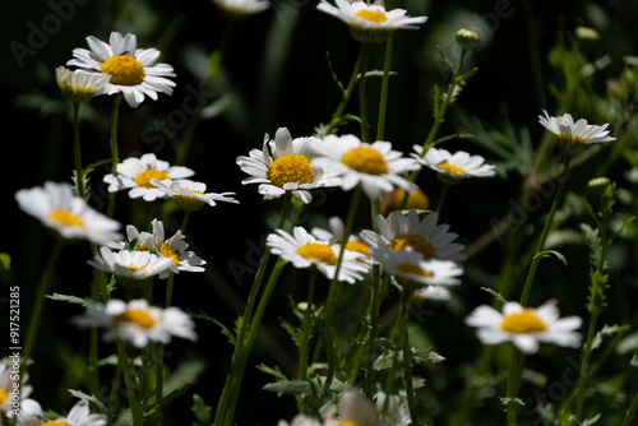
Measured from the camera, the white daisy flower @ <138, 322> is 347 mm away.
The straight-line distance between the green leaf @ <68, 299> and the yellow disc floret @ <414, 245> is 116 mm.
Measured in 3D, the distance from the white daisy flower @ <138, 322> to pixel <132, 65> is 135 mm.
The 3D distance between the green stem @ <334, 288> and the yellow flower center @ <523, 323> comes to 66 mm.
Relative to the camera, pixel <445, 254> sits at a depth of 403 mm.
